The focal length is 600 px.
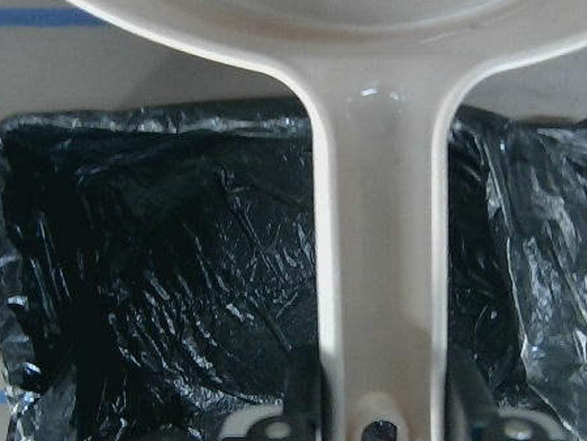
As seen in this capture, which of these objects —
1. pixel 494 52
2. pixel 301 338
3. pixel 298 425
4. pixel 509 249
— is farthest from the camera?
pixel 301 338

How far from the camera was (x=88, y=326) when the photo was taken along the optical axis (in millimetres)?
360

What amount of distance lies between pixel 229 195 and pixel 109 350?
11.7 cm

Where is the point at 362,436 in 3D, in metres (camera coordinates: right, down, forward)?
(0.018, 0.055, 0.151)

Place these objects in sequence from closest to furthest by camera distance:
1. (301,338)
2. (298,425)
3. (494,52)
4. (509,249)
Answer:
(298,425)
(494,52)
(509,249)
(301,338)

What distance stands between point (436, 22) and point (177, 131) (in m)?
0.200

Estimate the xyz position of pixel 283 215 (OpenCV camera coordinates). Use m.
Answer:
(-0.006, -0.003, 0.350)

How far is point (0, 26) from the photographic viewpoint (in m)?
0.364

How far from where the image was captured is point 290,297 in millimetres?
358

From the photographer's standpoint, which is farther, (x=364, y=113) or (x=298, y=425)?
(x=364, y=113)

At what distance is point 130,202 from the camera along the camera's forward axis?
351 millimetres

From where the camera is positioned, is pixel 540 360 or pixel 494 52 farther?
pixel 540 360

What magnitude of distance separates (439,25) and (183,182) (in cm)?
20.8

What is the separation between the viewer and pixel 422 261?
139 mm

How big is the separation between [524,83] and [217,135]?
18.8 cm

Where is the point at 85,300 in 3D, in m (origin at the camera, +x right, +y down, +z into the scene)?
(-0.120, 0.047, 0.358)

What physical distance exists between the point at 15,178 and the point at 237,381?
17.2 cm

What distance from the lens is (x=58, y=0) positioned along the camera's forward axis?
362mm

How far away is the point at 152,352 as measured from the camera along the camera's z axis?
1.192 feet

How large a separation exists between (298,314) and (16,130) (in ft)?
0.618

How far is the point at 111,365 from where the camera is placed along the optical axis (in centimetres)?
36.3

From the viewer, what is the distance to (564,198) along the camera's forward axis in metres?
0.337
